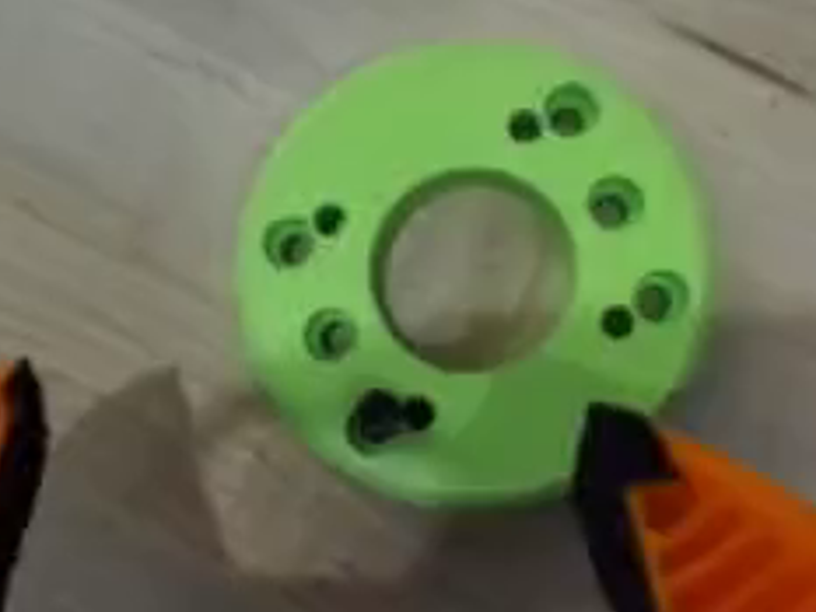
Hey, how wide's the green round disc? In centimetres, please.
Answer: 8.6
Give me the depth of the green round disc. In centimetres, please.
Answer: 23.8
